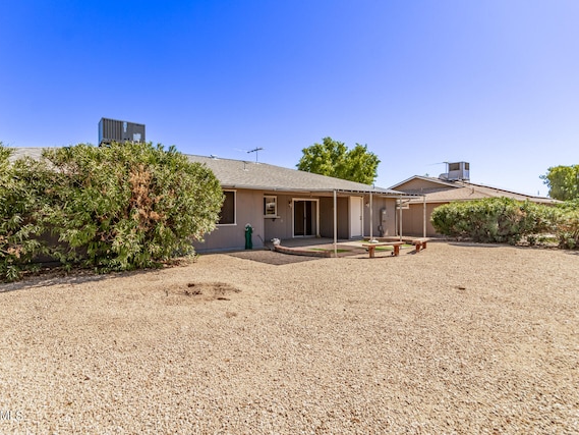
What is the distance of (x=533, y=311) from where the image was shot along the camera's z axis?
5122mm

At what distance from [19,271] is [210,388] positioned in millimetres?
7305

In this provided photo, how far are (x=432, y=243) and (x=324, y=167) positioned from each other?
2196 cm

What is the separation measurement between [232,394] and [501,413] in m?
2.19

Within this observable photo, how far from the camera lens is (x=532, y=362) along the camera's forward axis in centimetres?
334

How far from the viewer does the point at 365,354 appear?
3455 mm

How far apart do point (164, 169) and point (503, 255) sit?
12066 millimetres

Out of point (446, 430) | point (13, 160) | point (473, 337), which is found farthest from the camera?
point (13, 160)

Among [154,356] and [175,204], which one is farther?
[175,204]

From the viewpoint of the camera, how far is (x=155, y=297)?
18.3ft

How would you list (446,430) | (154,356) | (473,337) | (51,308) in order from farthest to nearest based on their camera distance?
(51,308) > (473,337) > (154,356) > (446,430)

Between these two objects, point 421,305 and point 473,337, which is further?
point 421,305

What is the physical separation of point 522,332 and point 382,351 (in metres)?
2.18

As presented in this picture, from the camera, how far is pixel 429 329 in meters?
4.22

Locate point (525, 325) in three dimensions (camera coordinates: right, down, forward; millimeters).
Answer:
(3386, 1551, 4455)

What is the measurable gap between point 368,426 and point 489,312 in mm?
3831

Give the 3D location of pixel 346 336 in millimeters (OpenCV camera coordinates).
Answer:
(736, 1548, 3937)

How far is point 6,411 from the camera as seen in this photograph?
7.66ft

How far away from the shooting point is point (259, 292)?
6063 millimetres

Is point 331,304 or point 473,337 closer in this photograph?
point 473,337

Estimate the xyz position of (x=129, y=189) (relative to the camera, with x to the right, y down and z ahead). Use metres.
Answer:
(-4.06, -0.70, 7.47)

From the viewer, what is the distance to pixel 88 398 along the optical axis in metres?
2.50

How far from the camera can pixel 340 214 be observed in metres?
16.5
